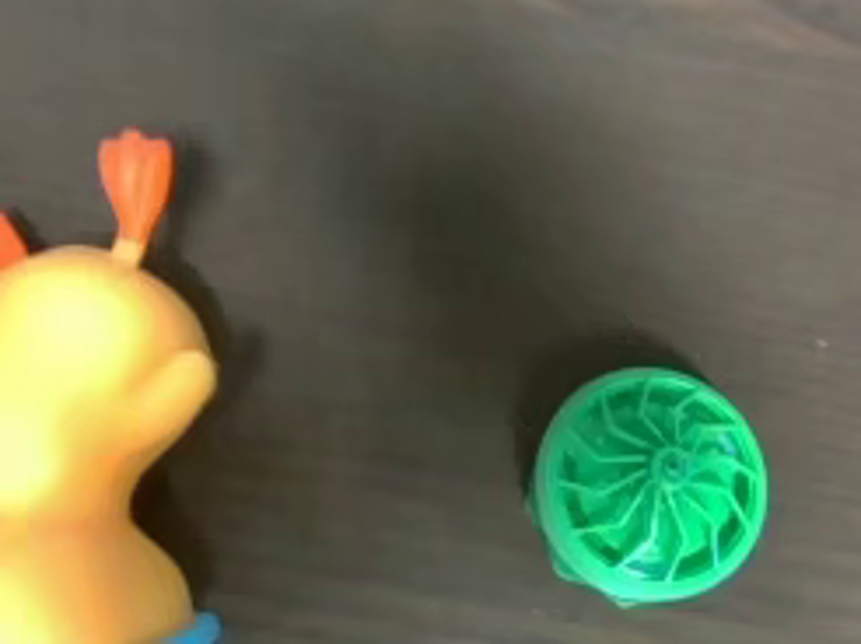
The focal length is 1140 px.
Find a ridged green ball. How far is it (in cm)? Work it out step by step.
Location: (652, 484)
Edges: (530, 484), (768, 484)
Size in pixels = 768 - 530 = 238 px
Real size ~ 5.3 cm
Distance from the camera = focal length * real size / size in pixels = 1140 * 5.3 / 238 = 25.4 cm
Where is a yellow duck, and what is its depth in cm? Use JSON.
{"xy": [57, 523], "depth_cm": 21.2}
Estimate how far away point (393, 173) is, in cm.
28.1
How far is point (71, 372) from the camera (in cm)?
21.7
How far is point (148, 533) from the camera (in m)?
0.26
